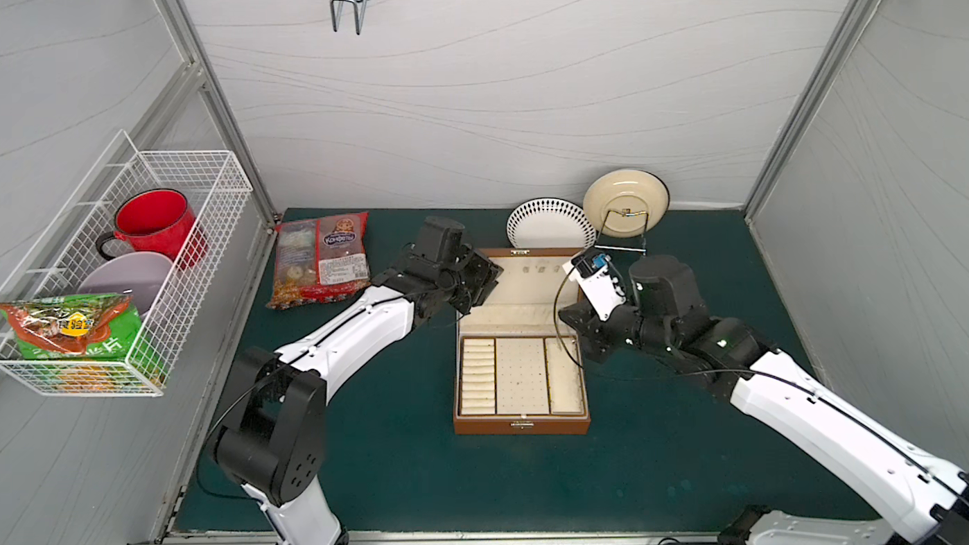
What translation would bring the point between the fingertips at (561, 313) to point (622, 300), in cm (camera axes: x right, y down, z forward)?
7.4, -2.6, -7.0
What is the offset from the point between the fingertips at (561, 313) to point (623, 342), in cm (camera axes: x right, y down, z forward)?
6.6, 2.5, -10.9
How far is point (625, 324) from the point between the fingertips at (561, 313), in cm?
13.4
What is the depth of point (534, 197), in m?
1.208
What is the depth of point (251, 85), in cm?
99.3
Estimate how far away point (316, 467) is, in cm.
50.7
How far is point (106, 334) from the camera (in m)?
0.548
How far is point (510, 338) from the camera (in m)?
0.945
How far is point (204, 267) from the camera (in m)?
0.690
